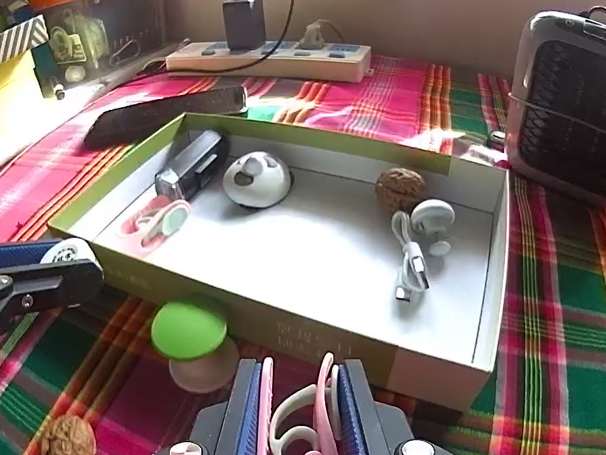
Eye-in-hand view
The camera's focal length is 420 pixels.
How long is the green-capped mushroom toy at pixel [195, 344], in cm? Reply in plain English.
Somewhere around 4.3 centimetres.
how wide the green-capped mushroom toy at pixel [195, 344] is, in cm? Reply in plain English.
roughly 2.7 centimetres
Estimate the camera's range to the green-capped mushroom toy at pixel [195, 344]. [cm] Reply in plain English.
The green-capped mushroom toy at pixel [195, 344] sits about 15.9 centimetres away.
